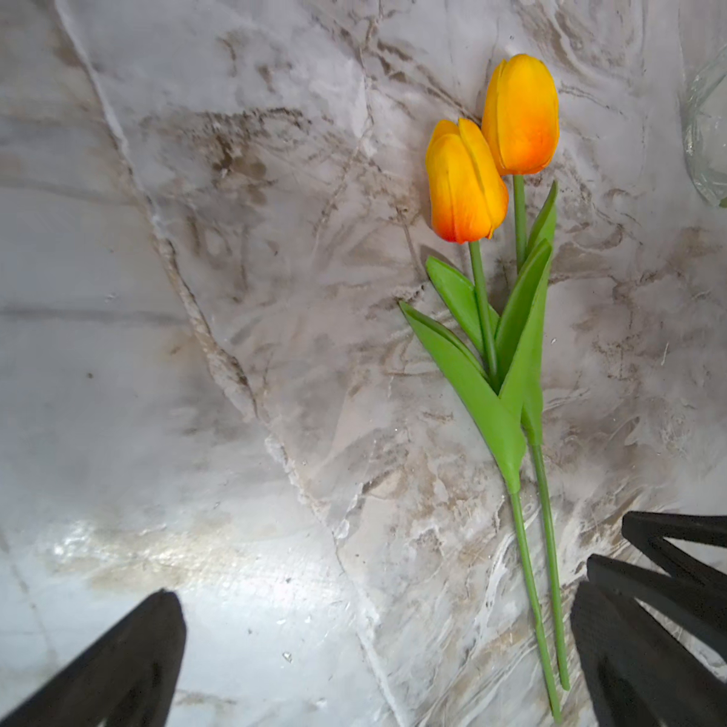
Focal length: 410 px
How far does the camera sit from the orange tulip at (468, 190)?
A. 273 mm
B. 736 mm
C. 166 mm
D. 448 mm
C.
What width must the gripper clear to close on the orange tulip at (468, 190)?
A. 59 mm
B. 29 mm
B.
